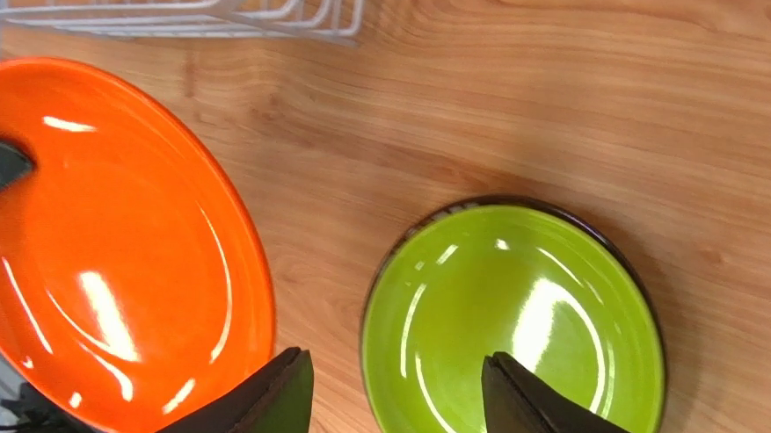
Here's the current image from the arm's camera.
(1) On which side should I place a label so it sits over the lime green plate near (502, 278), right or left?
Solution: right
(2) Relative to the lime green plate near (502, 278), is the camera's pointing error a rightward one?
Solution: no
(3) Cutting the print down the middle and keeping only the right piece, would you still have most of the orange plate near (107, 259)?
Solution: no
